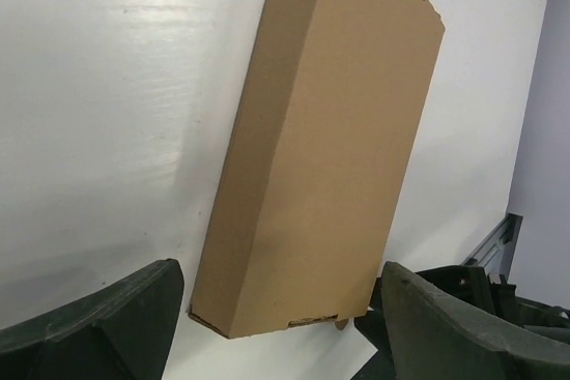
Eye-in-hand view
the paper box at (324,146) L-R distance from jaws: Right 2 cm
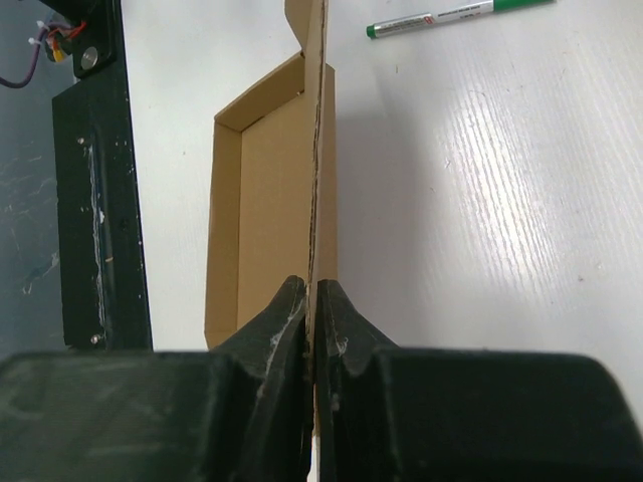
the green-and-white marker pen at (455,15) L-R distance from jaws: Right 11 cm
